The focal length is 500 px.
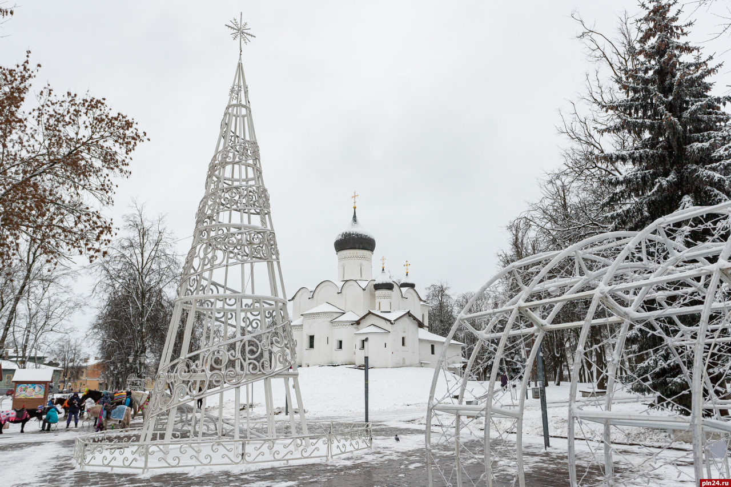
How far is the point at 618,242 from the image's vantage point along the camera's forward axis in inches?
246

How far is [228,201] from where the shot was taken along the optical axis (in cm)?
938

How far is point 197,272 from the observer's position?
894cm

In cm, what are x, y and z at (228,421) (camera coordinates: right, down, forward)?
(-357, 462, 1304)

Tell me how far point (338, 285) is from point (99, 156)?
38.3 meters

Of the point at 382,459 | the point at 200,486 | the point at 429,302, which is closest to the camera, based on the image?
the point at 200,486

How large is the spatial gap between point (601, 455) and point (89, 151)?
433 inches

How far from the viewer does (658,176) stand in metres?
12.5

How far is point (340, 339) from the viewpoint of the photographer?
42219 mm

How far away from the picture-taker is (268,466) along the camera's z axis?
8.20 m

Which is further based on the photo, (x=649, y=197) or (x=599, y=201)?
(x=599, y=201)

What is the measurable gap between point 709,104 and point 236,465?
531 inches

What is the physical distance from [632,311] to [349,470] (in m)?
5.15

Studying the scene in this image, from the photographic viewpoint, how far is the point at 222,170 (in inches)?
380

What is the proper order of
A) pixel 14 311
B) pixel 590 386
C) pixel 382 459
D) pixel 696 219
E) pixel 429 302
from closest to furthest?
pixel 382 459 < pixel 696 219 < pixel 14 311 < pixel 590 386 < pixel 429 302

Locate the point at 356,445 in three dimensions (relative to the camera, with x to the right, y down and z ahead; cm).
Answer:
(-18, 405, 1005)

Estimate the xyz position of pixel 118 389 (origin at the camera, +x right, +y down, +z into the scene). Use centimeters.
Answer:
(-1691, 997, 3434)

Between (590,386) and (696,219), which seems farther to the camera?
(590,386)

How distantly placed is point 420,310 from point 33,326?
32.2m

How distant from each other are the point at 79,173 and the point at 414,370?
108 feet

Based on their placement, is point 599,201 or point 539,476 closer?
point 539,476

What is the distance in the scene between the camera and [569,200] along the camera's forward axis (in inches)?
869

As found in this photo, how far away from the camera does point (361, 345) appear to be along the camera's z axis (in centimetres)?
4016
